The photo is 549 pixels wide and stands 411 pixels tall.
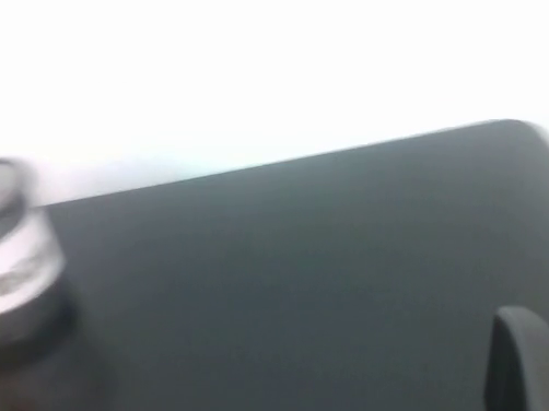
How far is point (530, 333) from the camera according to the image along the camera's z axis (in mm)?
101

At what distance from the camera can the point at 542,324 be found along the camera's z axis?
107mm

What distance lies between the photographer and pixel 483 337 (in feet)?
1.203

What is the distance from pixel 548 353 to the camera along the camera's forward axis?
3.70 inches
